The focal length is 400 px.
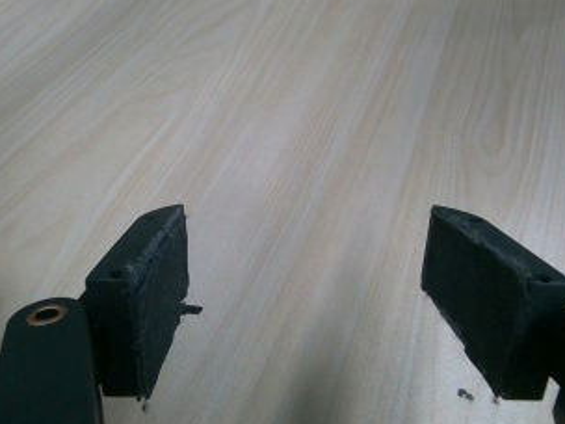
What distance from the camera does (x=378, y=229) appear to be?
17.2 centimetres

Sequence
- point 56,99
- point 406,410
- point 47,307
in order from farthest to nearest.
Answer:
point 56,99 → point 406,410 → point 47,307

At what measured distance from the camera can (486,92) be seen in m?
0.219

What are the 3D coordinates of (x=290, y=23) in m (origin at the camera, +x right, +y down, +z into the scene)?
(0.005, -0.123, 0.260)

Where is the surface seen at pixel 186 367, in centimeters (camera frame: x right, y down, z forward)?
(-3.4, 5.5, 14.1)

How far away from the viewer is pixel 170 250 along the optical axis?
87mm

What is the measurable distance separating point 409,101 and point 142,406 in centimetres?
18.8

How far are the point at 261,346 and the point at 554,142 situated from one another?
171mm

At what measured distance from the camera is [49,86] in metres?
0.230

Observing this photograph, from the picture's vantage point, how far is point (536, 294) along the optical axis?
0.229 feet

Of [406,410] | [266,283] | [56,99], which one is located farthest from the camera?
[56,99]

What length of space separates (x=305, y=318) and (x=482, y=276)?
80 mm

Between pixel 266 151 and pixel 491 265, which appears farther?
pixel 266 151

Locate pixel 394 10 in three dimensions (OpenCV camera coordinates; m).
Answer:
(0.074, -0.133, 0.266)

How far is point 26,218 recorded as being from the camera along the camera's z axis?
17.8cm

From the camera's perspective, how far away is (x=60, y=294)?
15.7 cm

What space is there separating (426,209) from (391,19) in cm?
14.8

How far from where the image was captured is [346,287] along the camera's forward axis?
0.157m

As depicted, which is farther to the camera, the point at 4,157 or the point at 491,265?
the point at 4,157

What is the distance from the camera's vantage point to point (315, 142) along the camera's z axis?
0.201 metres

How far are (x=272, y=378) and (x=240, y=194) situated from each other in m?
0.081

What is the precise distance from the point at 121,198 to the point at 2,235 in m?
0.053

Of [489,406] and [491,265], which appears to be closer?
[491,265]
